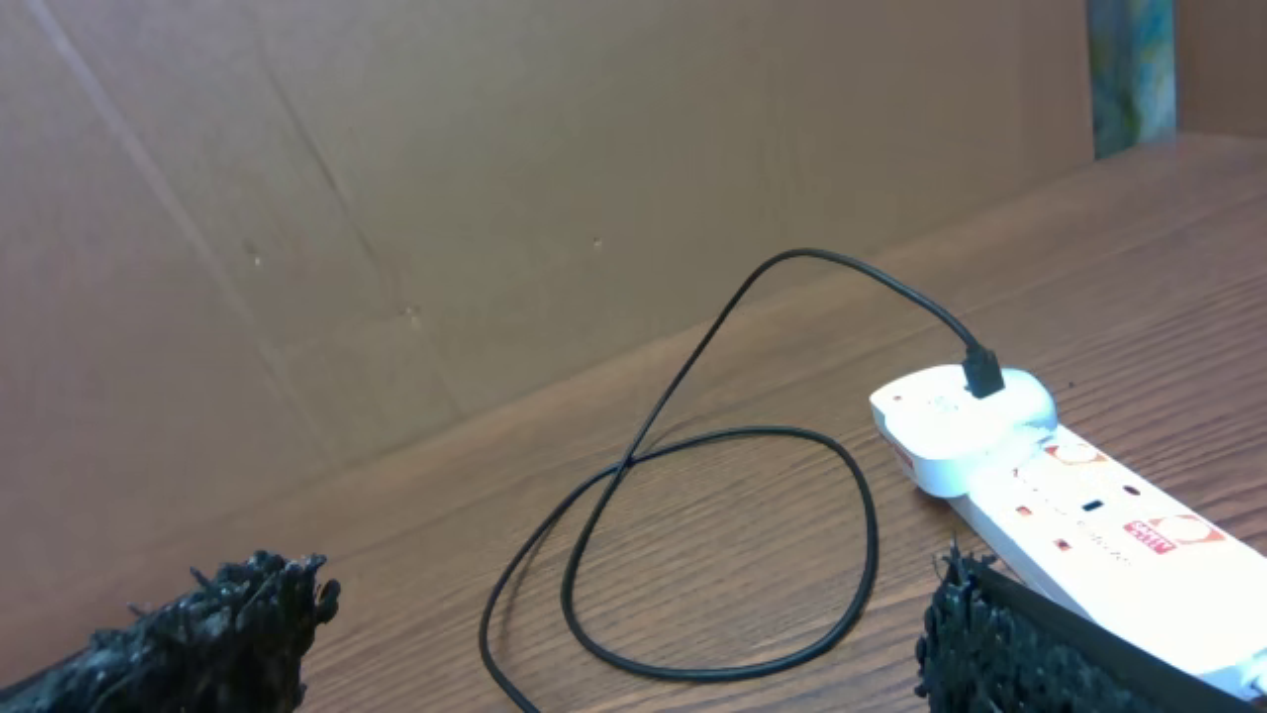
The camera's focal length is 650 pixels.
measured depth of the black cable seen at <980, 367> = 29.1 cm
